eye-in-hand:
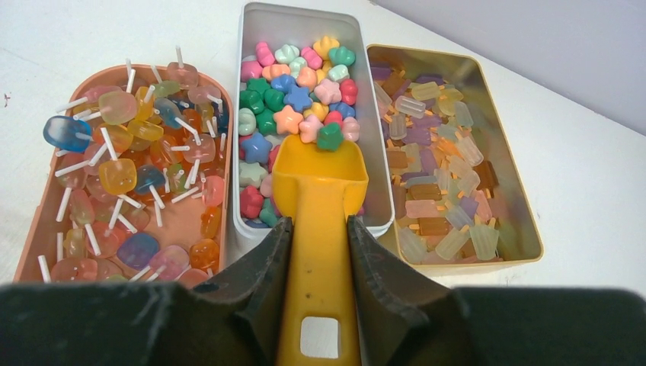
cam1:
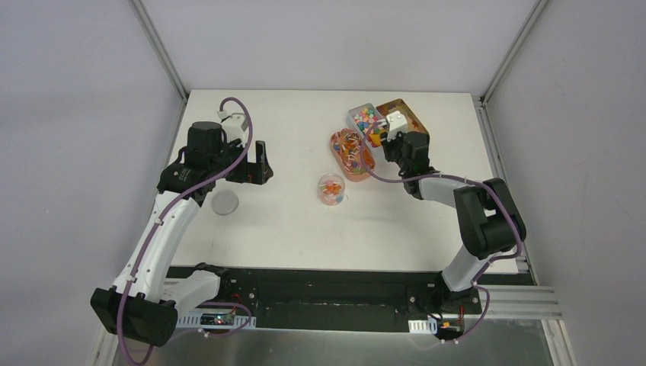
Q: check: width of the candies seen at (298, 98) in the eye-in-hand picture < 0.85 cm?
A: no
